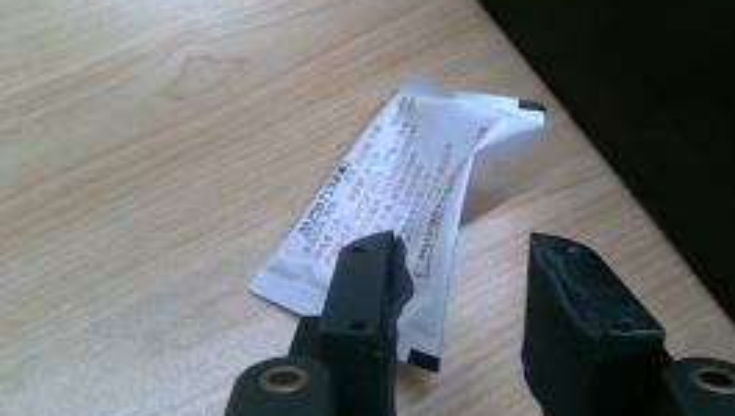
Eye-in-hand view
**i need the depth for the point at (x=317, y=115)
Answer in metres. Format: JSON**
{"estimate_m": 0.154}

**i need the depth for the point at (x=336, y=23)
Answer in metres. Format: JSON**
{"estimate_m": 0.168}

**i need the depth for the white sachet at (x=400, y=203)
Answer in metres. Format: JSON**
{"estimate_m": 0.130}

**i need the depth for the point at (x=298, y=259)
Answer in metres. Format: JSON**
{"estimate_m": 0.133}

